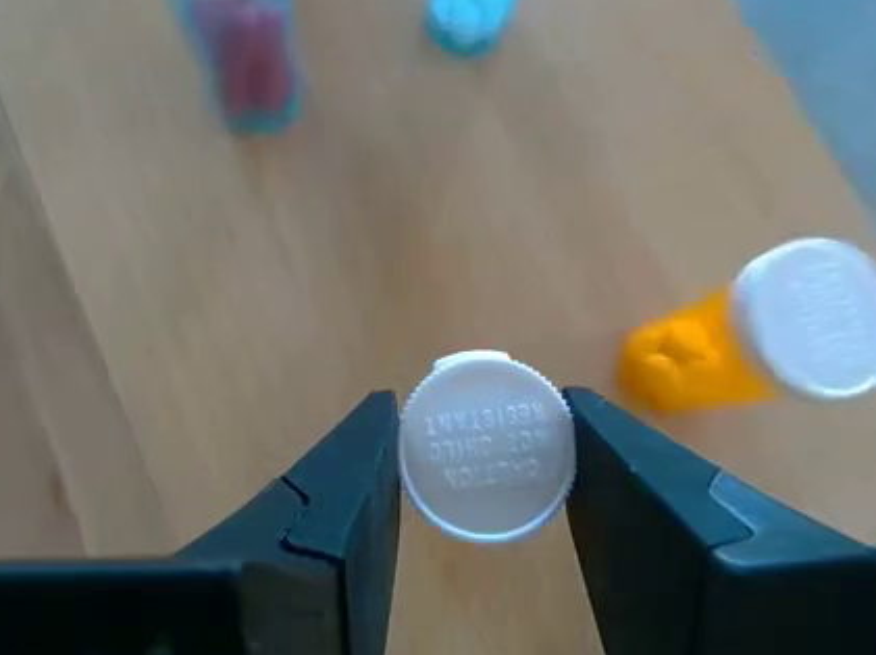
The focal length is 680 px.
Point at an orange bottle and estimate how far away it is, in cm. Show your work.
Position in the image: (797, 331)
Endpoints: (753, 261), (765, 398)
Apparent span = √((765 - 753)² + (398 - 261)²) = 138 px
Real span ≈ 2.3 cm
Depth = focal length · real span / apparent span = 680 · 2.3 / 138 = 11.3 cm
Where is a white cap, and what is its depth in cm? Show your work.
Position in the image: (483, 418)
Endpoints: (486, 352), (486, 541)
Apparent span = 541 - 352 = 189 px
Real span ≈ 2.6 cm
Depth = focal length · real span / apparent span = 680 · 2.6 / 189 = 9.4 cm
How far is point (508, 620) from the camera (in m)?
0.15
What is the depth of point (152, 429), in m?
0.15
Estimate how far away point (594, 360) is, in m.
0.16
